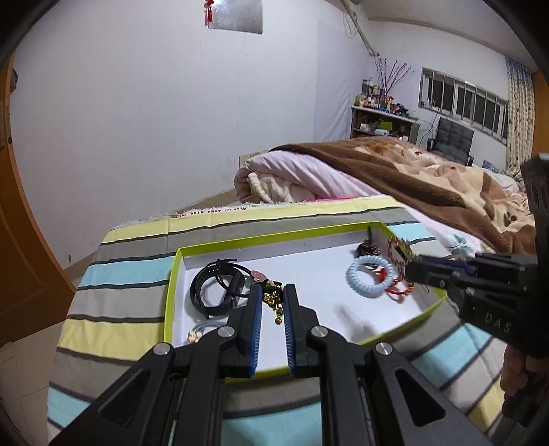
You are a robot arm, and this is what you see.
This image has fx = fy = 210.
Guess how far the spot at 402,106 is from the lens. I need it in centimeters. Number only. -> 153.6
What's the distance between the spot at 190,402 and the spot at 251,99, in centimeters? Number only. -> 143.0
Work out how much farther the spot at 356,126 lies from the camera than the spot at 253,176 does. I need it in centimeters. Number only. -> 138.5
What's the distance from my viewpoint to the spot at 251,99, in centimeters? Number only. -> 113.6
